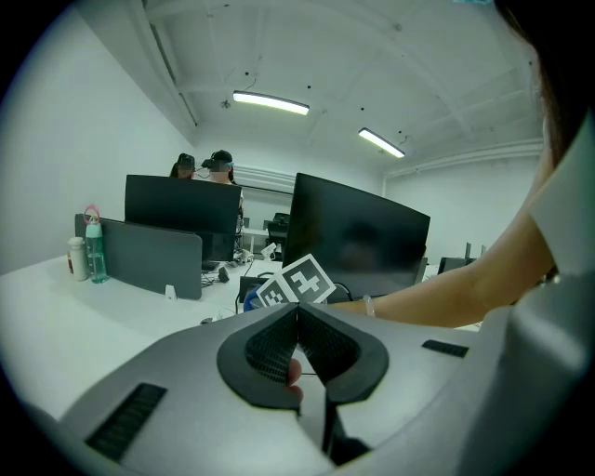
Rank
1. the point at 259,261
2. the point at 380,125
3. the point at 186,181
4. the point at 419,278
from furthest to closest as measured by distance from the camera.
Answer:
the point at 380,125
the point at 259,261
the point at 419,278
the point at 186,181

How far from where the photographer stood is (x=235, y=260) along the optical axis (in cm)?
82.8

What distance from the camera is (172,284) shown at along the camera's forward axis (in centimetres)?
39.8

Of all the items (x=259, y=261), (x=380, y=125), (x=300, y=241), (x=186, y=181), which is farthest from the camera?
(x=380, y=125)

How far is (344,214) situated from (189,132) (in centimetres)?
378.2

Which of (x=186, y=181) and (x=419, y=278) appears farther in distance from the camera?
(x=419, y=278)

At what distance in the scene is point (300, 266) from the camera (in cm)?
18.6

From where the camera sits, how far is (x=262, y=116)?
7.927ft

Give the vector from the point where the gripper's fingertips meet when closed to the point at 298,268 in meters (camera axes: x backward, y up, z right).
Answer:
(-0.074, 0.010, -0.004)

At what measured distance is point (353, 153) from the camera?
3.277m

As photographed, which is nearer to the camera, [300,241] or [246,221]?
[300,241]

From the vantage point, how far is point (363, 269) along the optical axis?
41.8 centimetres

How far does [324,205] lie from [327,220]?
4.0 centimetres

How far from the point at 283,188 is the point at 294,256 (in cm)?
321.0

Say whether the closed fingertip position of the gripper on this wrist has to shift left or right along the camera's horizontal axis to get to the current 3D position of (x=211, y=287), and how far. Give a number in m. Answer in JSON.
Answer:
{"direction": "left", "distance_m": 0.382}

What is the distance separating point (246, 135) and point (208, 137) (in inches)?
35.71

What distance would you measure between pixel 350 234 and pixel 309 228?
126 mm

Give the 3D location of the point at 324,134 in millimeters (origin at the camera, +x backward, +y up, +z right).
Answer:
(-2802, 2348, 677)

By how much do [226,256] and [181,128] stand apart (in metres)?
3.214

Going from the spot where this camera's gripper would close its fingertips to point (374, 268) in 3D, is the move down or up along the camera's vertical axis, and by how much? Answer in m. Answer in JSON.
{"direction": "down", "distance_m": 0.056}

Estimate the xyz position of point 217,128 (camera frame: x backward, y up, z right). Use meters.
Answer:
(-2.538, 2.485, -1.820)

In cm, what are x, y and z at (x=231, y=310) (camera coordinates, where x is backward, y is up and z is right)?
(-43.8, -26.4, -22.5)

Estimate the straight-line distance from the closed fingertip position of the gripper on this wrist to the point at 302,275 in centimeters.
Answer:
6.9

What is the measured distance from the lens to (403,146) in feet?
8.157

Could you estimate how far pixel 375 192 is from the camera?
3575mm

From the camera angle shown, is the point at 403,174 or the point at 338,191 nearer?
the point at 338,191

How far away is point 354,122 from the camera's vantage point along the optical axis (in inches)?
89.77
